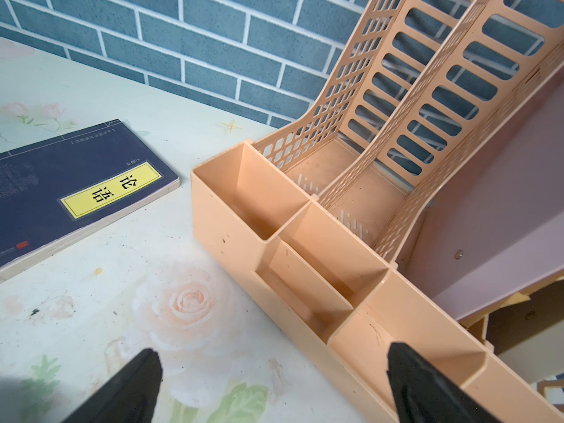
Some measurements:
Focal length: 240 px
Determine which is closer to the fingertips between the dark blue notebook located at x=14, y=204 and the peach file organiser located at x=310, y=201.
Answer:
peach file organiser
